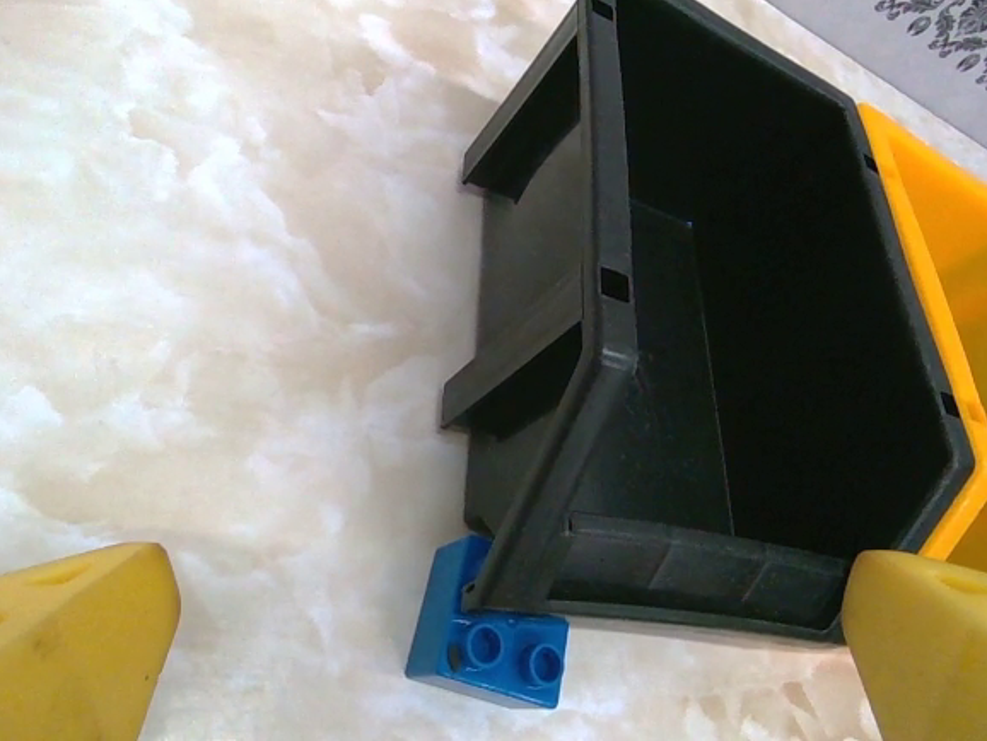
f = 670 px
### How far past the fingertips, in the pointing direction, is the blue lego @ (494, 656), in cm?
approx. 3.2 cm

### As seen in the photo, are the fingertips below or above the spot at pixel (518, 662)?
above

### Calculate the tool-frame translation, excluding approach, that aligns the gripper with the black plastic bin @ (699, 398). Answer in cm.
right 7.0 cm, down 5.7 cm

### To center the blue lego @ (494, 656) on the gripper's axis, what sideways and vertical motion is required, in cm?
left 0.3 cm, down 5.6 cm

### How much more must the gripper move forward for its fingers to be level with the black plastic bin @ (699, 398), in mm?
approx. 144 mm

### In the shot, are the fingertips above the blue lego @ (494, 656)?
yes

